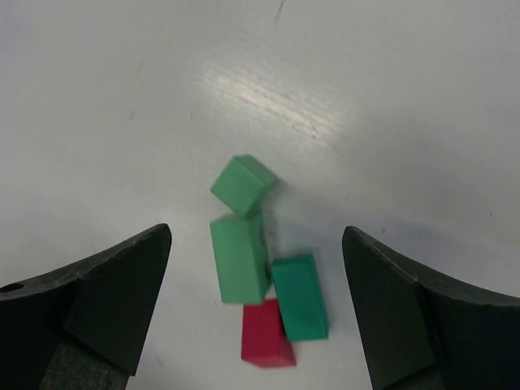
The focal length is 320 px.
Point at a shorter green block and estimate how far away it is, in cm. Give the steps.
Position in the image: (299, 296)
Opposite edges: (290, 256), (309, 339)
Apparent size = √((309 - 290)² + (339 - 256)²) = 85 px
Actual size ≈ 6.0 cm
Depth = focal length × actual size / apparent size = 320 × 6.0 / 85 = 22.6 cm
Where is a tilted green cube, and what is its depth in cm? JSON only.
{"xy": [244, 184], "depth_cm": 20.4}
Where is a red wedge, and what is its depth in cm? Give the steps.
Position in the image: (266, 344)
Opposite edges: (241, 344), (283, 331)
Apparent size = √((283 - 241)² + (344 - 331)²) = 44 px
Actual size ≈ 3.2 cm
Depth = focal length × actual size / apparent size = 320 × 3.2 / 44 = 23.3 cm
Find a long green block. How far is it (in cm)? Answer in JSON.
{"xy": [240, 258], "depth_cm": 21.2}
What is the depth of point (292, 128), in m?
0.22
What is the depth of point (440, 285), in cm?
7.8
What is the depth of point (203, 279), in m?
0.25
